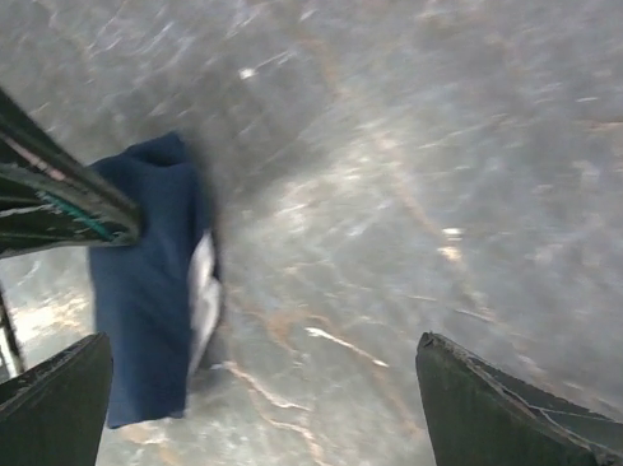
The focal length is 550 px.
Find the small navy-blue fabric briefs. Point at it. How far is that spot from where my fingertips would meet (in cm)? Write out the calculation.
Where the fingertips would meet: at (264, 345), depth ≈ 15.0 cm
Small navy-blue fabric briefs: at (147, 282), depth ≈ 21.6 cm
Forward = object depth − fingertip depth = 21.6 − 15.0 = 6.6 cm
Right of the fingertips ≈ -4.7 cm
Down from the fingertips ≈ -1.7 cm
Total distance = √(forward² + right² + down²) = √(6.6² + (-4.7)² + (-1.7)²) = 8.3 cm
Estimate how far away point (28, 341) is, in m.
0.27
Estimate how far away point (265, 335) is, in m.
0.23
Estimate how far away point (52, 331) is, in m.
0.27
